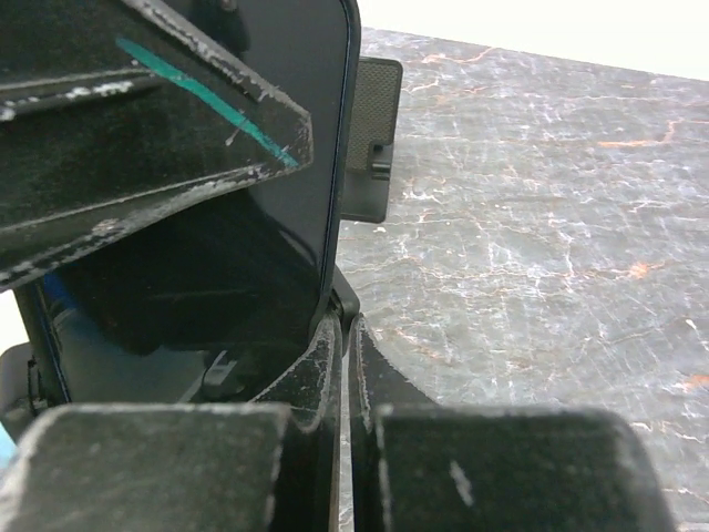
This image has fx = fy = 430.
Input: Work out how far the spot at pixel column 360, row 386 is from the camera's viewpoint.
Output: 88mm.
Input: Work out how far the spot at pixel column 139, row 146 is from the camera's viewpoint.
Output: 77mm.
Input: Work out how far the spot at pixel column 507, row 33 is from the camera's viewpoint.
Output: 593mm.
Input: Work out how far the spot at pixel column 468, row 343 is from the camera's viewpoint.
Output: 336mm.
Input: Work out how far the spot at pixel column 615, row 173 is from the camera's viewpoint.
Output: 447mm.
Input: Work out how far the spot at pixel column 149, row 288 is from the camera's viewpoint.
Output: 117mm.
